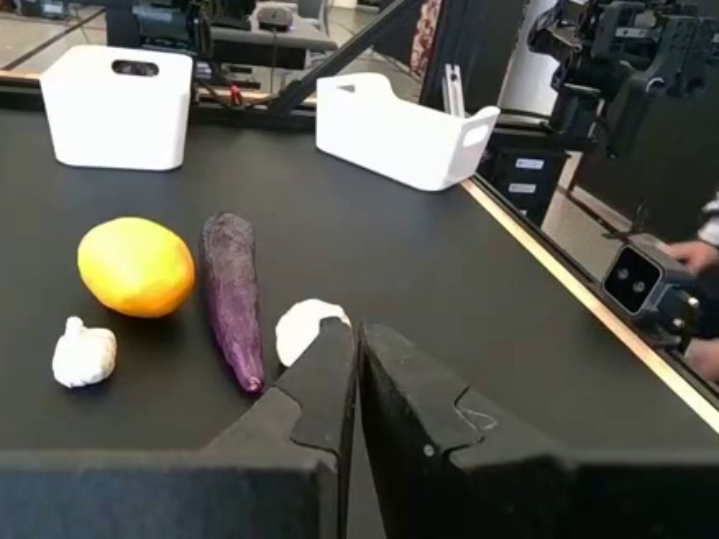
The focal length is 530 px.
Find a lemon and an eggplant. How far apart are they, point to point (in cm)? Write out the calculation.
Lemon: pixel (133, 257), depth ≈ 30.9 cm
Eggplant: pixel (228, 242), depth ≈ 36.4 cm
Offset in the image plane ≈ 4.8 cm
Depth offset = 36.4 − 30.9 = 5.5 cm
Total distance = √(offset in the image plane² + depth offset²) = √(4.8² + 5.5²) = 7.3 cm
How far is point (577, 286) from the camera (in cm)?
44.9
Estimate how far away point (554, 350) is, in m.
0.364
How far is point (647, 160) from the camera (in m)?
3.004
